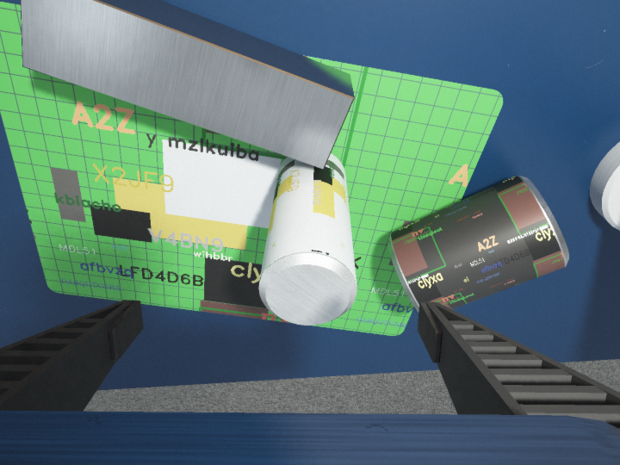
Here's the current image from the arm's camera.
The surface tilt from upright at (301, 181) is 0 degrees.
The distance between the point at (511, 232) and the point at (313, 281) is 150 mm.
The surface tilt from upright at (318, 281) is 90 degrees.
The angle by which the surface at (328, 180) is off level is 90 degrees.
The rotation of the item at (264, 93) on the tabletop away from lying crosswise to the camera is 20 degrees.
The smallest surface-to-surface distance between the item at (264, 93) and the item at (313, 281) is 6 mm.
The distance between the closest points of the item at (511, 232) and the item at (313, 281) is 45 mm.
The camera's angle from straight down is 36 degrees.
